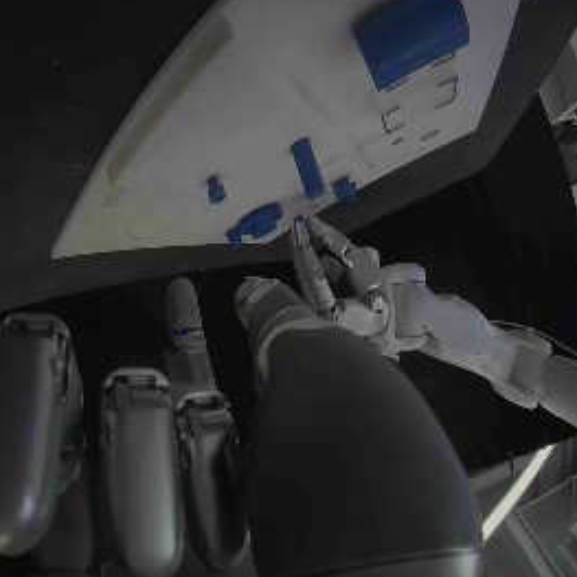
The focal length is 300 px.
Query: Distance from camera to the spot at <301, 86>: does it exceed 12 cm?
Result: yes
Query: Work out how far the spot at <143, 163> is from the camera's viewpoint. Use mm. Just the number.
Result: 157
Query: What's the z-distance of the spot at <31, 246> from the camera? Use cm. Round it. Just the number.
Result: 18
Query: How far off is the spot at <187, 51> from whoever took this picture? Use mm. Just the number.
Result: 122
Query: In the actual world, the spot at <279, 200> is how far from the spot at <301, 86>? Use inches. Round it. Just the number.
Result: 7
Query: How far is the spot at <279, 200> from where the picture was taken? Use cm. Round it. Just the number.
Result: 37
